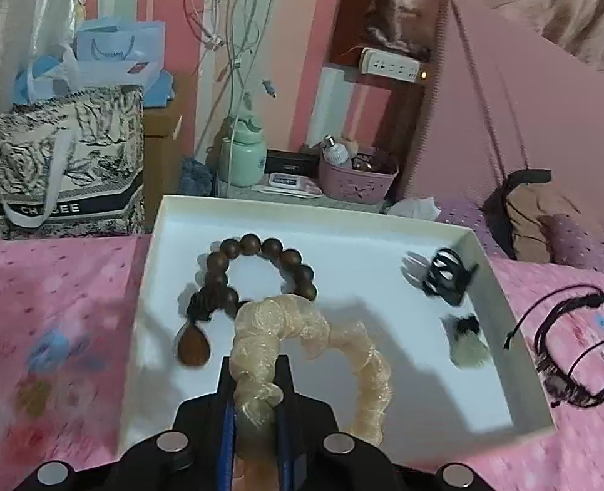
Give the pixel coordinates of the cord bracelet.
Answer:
(558, 379)

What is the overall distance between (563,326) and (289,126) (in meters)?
0.79

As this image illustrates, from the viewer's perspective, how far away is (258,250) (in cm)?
34.5

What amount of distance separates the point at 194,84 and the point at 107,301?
72.5 centimetres

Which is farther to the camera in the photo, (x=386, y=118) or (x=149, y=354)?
(x=386, y=118)

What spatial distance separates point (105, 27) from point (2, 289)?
65.6cm

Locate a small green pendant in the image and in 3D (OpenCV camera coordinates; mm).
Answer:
(464, 342), at (149, 84, 321)

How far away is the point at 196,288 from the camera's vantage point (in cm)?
31.1

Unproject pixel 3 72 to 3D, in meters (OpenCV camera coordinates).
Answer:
(-0.408, -0.258, 0.387)

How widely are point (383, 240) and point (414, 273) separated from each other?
4.8cm

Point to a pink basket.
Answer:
(358,176)

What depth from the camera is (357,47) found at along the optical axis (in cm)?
83.2

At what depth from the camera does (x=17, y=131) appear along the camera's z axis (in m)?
0.41

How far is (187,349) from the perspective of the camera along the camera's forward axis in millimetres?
263

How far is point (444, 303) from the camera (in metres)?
0.37

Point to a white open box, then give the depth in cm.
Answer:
(363, 264), 37.7 cm

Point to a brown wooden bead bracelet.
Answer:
(255, 245)

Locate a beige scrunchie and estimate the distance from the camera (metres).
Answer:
[355, 351], 0.130 metres

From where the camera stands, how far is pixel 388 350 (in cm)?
31.1

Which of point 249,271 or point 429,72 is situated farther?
point 429,72

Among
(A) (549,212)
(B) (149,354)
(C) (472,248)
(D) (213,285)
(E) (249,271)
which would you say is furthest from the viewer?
(A) (549,212)

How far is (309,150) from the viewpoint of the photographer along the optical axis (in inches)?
40.20

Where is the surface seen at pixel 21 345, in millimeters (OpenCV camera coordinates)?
(-205, 72, 225)
